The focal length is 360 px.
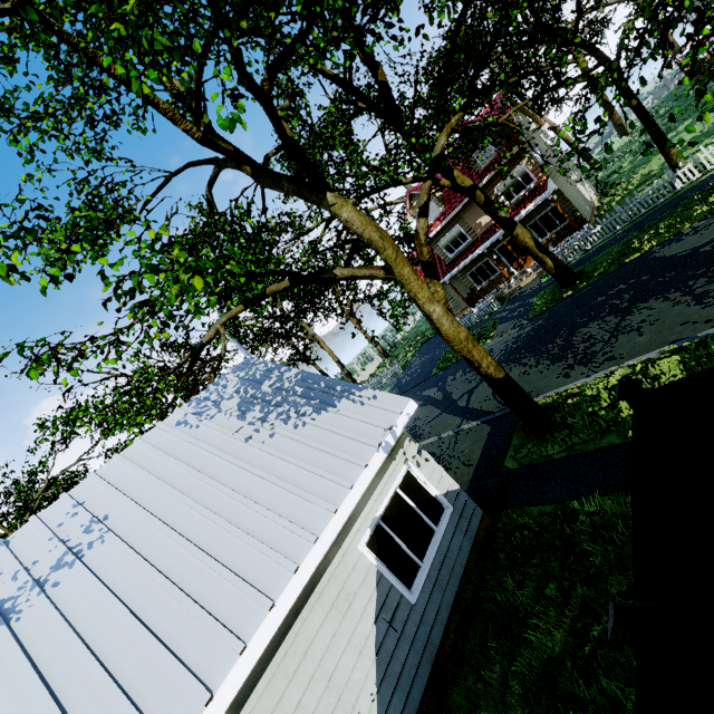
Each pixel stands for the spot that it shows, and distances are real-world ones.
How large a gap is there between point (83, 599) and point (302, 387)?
195 inches

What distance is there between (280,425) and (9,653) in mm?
4592

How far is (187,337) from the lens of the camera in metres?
18.4

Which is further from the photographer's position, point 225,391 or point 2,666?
point 225,391

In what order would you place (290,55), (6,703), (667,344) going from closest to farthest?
(6,703) < (290,55) < (667,344)

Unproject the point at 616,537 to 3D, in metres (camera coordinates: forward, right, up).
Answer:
(5.51, 4.00, -2.78)

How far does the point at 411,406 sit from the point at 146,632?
5.27 meters

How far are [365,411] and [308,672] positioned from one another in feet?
13.4

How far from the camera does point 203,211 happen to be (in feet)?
58.0

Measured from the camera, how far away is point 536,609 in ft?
18.0

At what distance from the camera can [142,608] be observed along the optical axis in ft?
15.5

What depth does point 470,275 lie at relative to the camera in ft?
83.8

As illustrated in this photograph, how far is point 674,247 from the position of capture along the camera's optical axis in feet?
38.9

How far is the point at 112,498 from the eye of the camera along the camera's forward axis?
20.9 ft

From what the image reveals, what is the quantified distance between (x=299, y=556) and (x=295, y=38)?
9.08 meters

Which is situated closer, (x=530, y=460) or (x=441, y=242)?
(x=530, y=460)

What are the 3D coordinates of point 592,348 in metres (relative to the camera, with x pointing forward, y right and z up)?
(10.63, 7.03, 0.25)

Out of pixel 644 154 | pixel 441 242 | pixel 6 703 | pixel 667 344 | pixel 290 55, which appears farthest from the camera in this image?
pixel 441 242

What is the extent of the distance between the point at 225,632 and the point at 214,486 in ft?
7.59

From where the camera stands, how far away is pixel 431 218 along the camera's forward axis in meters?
24.8

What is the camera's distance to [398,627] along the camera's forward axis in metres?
5.70

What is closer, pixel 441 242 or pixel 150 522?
pixel 150 522

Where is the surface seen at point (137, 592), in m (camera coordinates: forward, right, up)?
(4.91, -3.02, -3.25)
